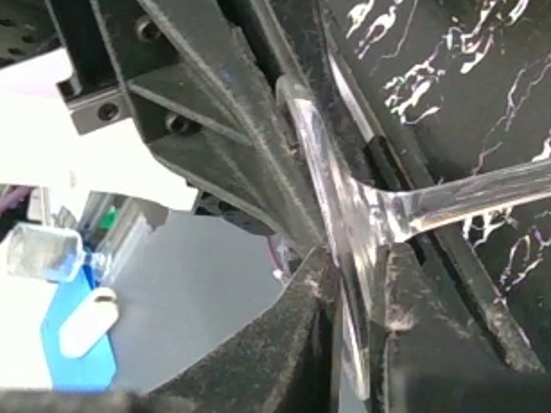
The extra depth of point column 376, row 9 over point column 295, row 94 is 485 mm.
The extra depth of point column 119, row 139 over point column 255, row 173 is 333 mm.
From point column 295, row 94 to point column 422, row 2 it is 467 mm.
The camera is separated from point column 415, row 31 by 607 mm.
